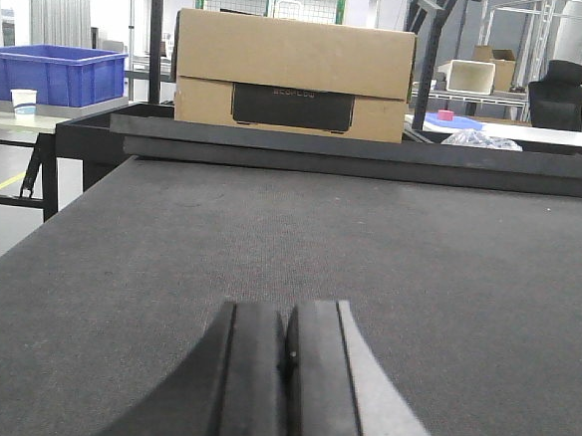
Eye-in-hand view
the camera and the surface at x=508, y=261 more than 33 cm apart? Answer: Yes
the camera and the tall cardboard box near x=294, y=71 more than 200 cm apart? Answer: No
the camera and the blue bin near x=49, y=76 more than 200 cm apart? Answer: No
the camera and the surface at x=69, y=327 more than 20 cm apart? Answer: Yes
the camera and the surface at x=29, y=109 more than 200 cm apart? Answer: No
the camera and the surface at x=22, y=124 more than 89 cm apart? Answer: Yes
